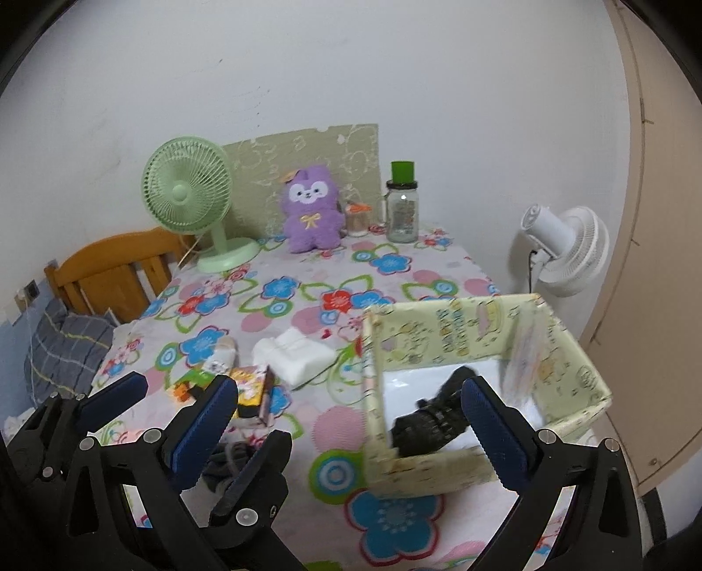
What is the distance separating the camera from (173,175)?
1.323 feet

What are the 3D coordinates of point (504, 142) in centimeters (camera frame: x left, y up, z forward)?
(-44.6, 45.4, 58.3)

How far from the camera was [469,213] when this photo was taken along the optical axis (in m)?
0.712

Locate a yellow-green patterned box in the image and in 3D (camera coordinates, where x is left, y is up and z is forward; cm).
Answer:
(456, 334), at (-11.1, -3.4, 26.2)

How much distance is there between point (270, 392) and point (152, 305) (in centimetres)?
40.8

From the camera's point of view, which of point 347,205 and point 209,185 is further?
point 347,205

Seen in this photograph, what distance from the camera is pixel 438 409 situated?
0.218m

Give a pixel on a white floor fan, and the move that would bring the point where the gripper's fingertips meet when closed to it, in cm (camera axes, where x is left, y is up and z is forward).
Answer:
(566, 246), offset (-59.9, 18.6, 42.6)

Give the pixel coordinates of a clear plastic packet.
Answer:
(522, 352)

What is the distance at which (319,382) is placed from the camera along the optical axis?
30.4cm

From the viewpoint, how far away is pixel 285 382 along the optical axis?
0.942 feet

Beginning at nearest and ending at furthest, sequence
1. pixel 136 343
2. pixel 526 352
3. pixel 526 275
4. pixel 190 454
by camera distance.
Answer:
pixel 190 454
pixel 526 352
pixel 136 343
pixel 526 275

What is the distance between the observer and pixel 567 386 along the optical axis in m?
0.176

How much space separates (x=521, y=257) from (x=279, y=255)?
785 millimetres

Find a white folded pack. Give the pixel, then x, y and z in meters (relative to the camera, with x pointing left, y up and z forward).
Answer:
(294,356), at (0.062, -0.063, 0.303)

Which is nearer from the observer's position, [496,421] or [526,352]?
[496,421]

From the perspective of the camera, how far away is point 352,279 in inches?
19.42

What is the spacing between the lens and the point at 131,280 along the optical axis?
735mm

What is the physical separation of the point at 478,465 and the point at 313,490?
5.81 inches

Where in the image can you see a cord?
(224, 466)

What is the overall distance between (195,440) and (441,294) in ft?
1.362

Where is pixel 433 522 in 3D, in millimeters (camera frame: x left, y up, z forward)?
(-71, -183, 161)
